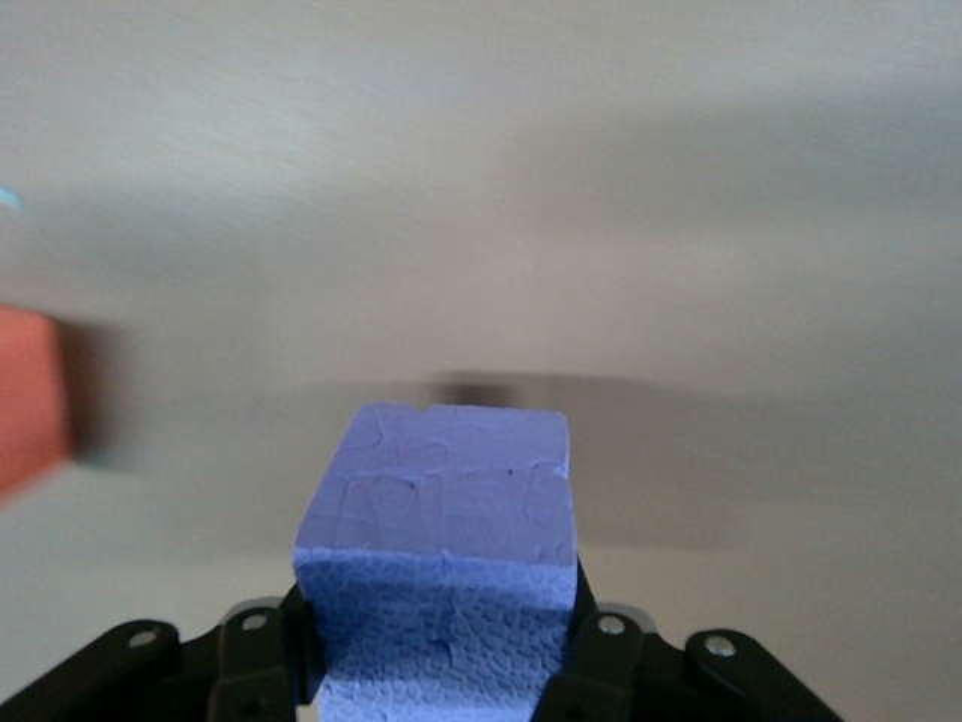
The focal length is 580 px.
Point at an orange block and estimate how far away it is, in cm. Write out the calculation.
Location: (35, 432)
Opposite edges: (35, 315), (35, 476)
Size in pixels = 476 - 315 = 161 px
Actual size ≈ 6.0 cm
Depth = focal length · actual size / size in pixels = 580 · 6.0 / 161 = 21.6 cm
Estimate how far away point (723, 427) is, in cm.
19.4
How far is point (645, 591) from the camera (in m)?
0.220
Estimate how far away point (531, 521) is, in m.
0.128
